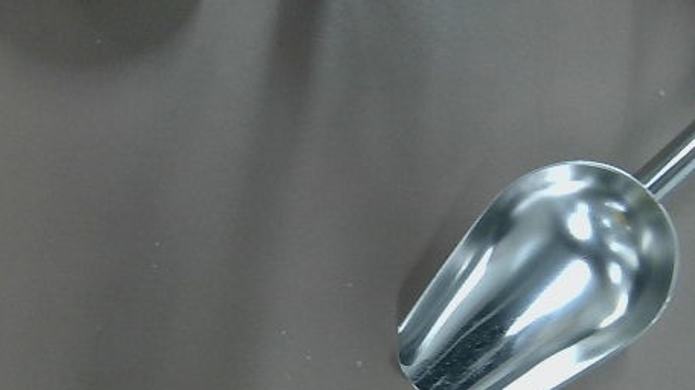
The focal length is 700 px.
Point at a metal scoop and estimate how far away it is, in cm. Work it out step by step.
Pixel: (544, 296)
Opposite edges: (549, 166), (672, 289)
Apparent span = √((672 − 549)² + (289 − 166)²) = 174 px
Actual span ≈ 8.3 cm
Depth = focal length × actual span ÷ apparent span = 700 × 8.3 ÷ 174 = 33.4 cm
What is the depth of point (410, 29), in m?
0.38
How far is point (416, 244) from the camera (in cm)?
37.7
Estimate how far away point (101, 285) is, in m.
0.37
